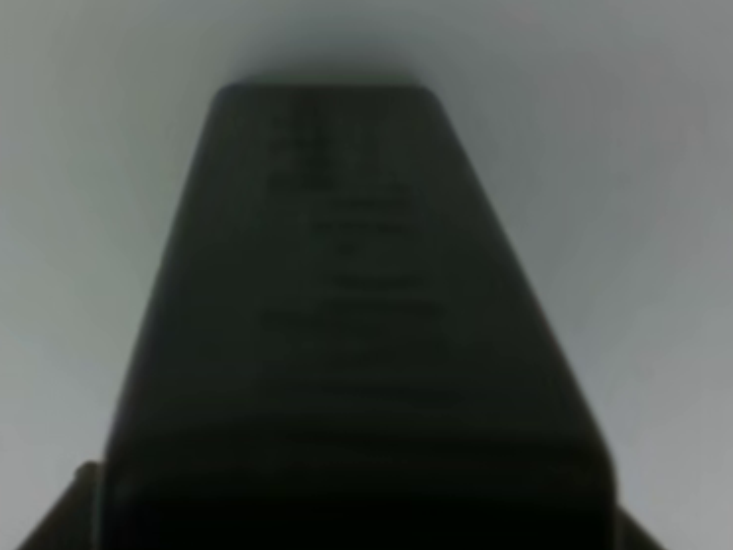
Looking through the camera, the dark green pump bottle at (347, 357) is about 0.085 m away.
Seen from the camera, pixel (38, 517) lies at a depth of 0.196 m.
Seen from the camera, pixel (582, 359) lies further off than pixel (314, 483) by about 0.115 m.
The picture puts pixel (631, 294) at a depth of 0.186 m.
Looking through the camera, pixel (546, 111) is about 0.174 m away.
In this image, the depth of pixel (694, 483) is roughly 0.199 m.
